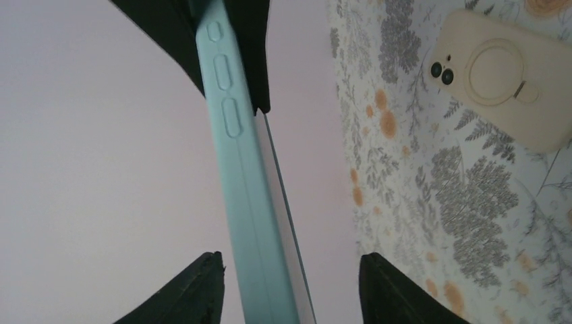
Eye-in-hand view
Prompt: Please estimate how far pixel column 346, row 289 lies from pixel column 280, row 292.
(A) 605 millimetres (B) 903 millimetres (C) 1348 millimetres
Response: (A) 605 millimetres

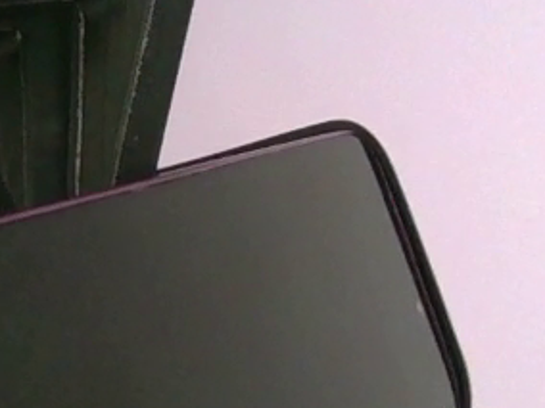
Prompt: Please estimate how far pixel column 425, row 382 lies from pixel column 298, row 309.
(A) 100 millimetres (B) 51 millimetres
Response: (B) 51 millimetres

